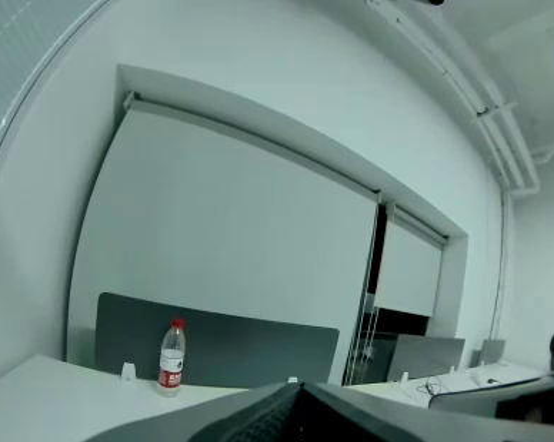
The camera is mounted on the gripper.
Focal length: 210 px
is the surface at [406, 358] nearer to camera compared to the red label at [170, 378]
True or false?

False

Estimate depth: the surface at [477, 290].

Approx. 127.4 centimetres

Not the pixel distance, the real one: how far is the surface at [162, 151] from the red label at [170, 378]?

Approx. 79.6 centimetres

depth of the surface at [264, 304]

Approx. 82.9 centimetres

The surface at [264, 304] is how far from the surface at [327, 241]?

Approx. 41.1 centimetres

